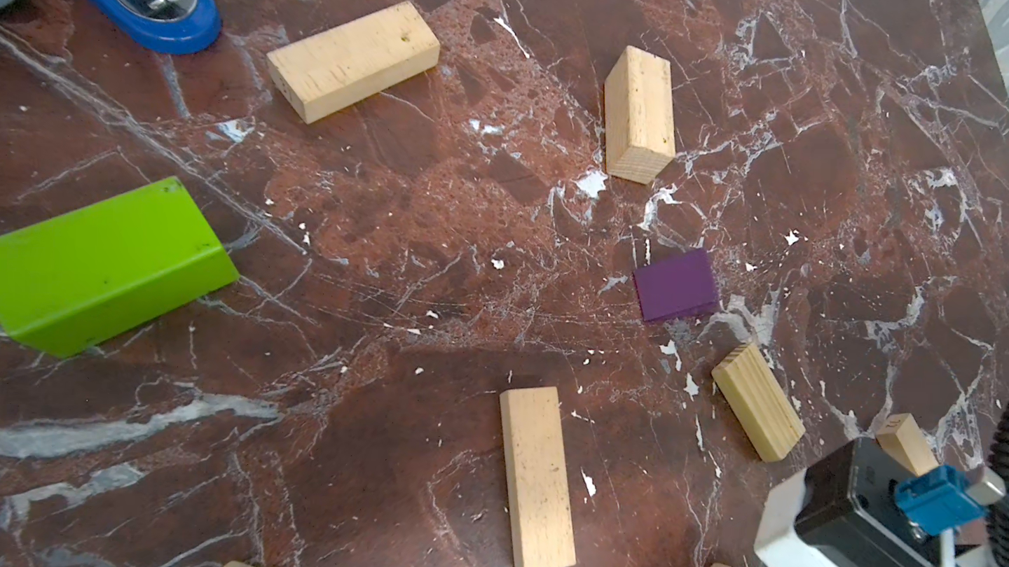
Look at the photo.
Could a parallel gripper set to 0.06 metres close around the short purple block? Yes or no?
Yes.
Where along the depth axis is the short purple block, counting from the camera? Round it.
0.26 metres.
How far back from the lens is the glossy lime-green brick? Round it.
0.15 metres.
